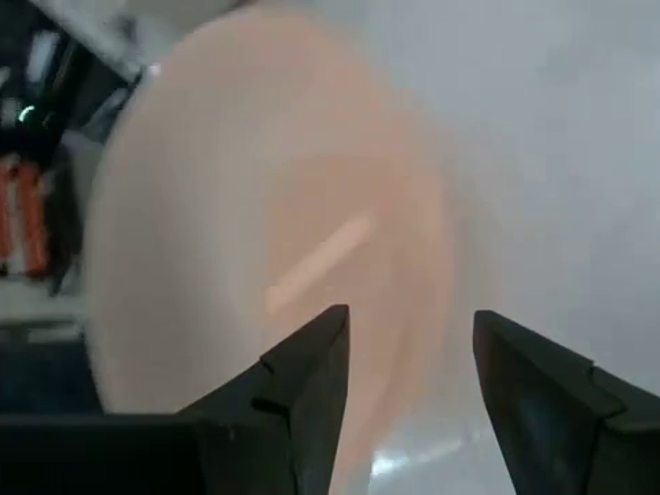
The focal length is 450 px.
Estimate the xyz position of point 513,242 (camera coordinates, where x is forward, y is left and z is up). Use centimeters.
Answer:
(16.4, -7.0, 0.2)

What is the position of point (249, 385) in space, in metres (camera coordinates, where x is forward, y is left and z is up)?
(0.068, 0.012, -0.021)

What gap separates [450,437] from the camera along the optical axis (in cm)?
18.1

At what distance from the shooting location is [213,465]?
38 mm

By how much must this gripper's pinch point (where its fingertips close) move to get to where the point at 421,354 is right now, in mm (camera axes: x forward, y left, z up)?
(87, -20, -28)

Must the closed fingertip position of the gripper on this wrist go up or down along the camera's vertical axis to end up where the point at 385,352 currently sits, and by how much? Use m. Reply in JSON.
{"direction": "down", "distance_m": 0.030}

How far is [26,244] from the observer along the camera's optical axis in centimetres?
223.0

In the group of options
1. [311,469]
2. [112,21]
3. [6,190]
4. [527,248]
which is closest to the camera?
[311,469]

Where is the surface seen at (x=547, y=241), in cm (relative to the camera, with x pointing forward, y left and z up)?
(15.4, -7.9, 0.2)

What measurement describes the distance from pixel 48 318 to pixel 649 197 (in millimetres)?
2590

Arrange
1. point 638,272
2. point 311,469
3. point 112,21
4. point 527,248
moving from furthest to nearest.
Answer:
point 112,21 > point 527,248 > point 638,272 > point 311,469

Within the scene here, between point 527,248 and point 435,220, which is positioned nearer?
point 527,248

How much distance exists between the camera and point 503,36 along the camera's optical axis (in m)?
0.172

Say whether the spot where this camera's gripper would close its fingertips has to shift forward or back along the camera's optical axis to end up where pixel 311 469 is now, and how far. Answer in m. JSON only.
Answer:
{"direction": "back", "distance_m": 0.039}

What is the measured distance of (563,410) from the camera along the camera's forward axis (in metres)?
0.062

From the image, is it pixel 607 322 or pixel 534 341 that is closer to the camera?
pixel 534 341

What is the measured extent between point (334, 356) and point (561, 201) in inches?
4.44

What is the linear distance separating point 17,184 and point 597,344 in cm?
262.5

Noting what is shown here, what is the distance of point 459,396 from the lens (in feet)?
0.586

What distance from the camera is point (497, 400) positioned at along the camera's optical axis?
3.40 inches

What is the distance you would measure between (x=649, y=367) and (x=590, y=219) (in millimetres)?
51

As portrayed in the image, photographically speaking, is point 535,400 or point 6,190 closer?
point 535,400

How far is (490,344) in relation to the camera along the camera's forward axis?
0.293 ft

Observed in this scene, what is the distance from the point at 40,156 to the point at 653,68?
2.223ft

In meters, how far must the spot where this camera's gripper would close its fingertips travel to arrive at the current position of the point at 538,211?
0.082

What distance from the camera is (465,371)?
0.177 meters

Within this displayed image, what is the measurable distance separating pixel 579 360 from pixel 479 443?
0.382 feet
